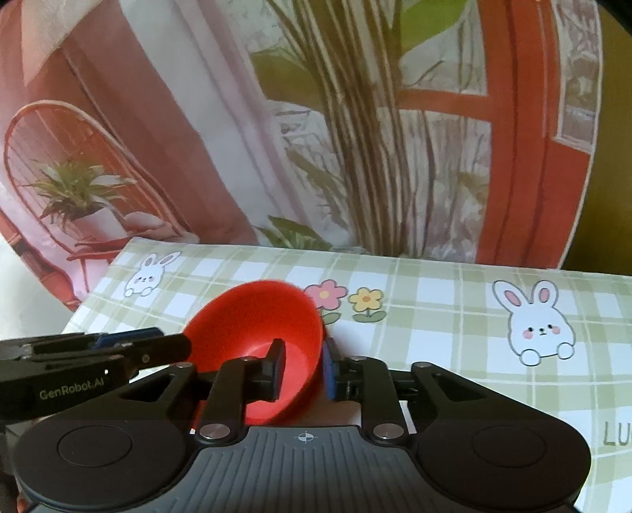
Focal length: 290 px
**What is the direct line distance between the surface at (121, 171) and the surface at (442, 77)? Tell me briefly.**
The straight-line distance between the surface at (121, 171) and the surface at (442, 77) is 15.8in.

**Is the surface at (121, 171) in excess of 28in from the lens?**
Nope

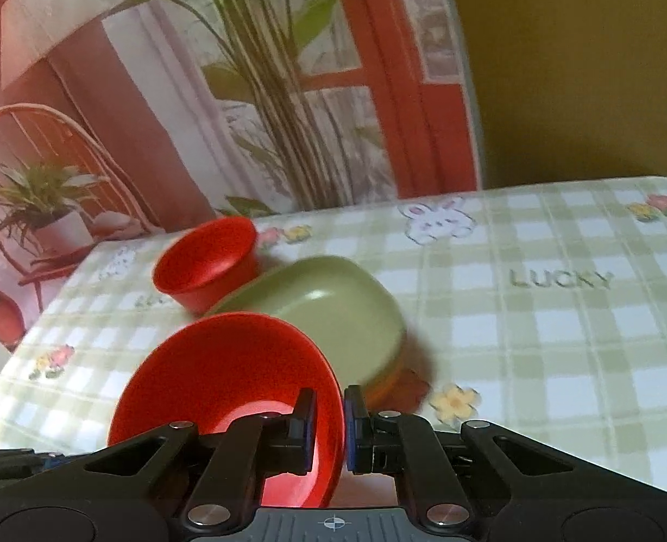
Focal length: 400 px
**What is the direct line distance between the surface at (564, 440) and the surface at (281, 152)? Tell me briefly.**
The straight-line distance between the surface at (564, 440) and the surface at (281, 152) is 18.0in.

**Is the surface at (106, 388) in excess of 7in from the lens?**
Yep

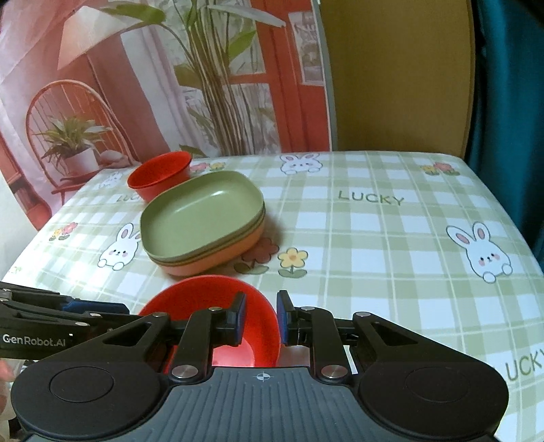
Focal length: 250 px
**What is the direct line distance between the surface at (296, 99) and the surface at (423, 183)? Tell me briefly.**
The straight-line distance between the surface at (296, 99) and the surface at (423, 183) is 10.8in.

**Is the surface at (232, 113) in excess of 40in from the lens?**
Nope

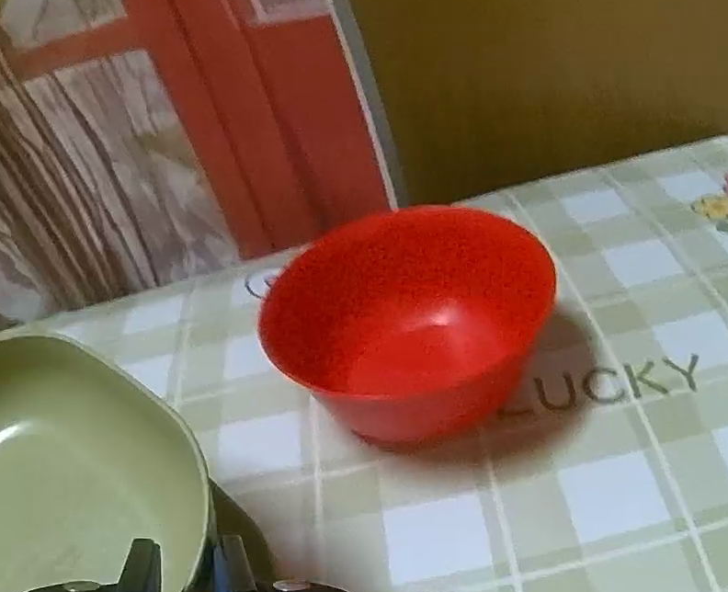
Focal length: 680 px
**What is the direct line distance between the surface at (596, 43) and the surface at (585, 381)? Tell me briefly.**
The straight-line distance between the surface at (596, 43) and the surface at (585, 381) is 10.0in.

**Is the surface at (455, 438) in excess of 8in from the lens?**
Yep

